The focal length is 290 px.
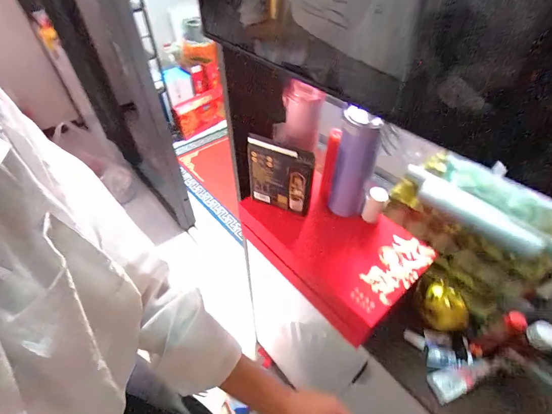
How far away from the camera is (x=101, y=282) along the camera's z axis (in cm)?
27.8

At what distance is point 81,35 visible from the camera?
43.28 inches

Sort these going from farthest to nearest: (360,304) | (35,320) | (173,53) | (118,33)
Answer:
(173,53) > (118,33) > (360,304) > (35,320)

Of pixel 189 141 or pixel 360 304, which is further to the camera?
pixel 189 141

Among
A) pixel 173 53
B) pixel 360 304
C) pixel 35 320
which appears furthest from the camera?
pixel 173 53

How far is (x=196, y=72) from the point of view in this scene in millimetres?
2338

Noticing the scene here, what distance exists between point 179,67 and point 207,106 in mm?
401

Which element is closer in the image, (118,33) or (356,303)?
(356,303)

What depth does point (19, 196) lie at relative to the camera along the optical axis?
199mm

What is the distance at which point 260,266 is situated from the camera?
140.5 cm

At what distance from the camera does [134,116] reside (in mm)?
1252

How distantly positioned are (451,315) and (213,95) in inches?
90.70

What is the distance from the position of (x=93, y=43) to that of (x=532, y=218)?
1.449m

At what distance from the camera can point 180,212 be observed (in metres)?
1.833

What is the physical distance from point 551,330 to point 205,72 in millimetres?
2681

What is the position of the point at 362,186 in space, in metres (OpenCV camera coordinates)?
(0.179, -0.042, 0.593)

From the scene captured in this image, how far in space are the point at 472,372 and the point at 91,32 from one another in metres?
1.502

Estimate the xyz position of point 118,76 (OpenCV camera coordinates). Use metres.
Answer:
(-0.626, -0.518, 1.145)

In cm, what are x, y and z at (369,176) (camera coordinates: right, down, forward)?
(18.3, -5.9, 56.4)

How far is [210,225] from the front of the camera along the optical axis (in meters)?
1.932

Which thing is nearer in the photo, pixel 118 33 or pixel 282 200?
pixel 282 200

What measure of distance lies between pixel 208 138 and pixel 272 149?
206.2 cm

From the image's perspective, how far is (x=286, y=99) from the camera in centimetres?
52.5
